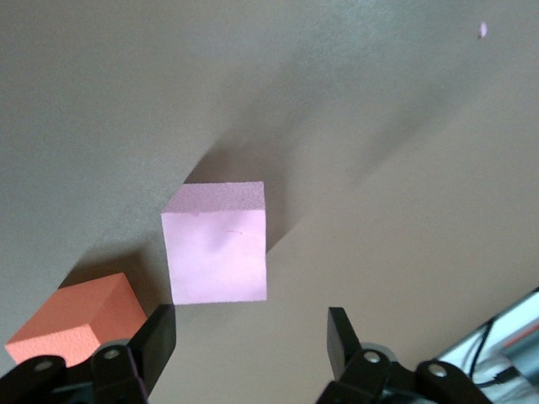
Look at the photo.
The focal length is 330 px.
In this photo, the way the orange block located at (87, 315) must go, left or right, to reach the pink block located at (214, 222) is right.
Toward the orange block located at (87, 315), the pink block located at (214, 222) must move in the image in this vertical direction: down.
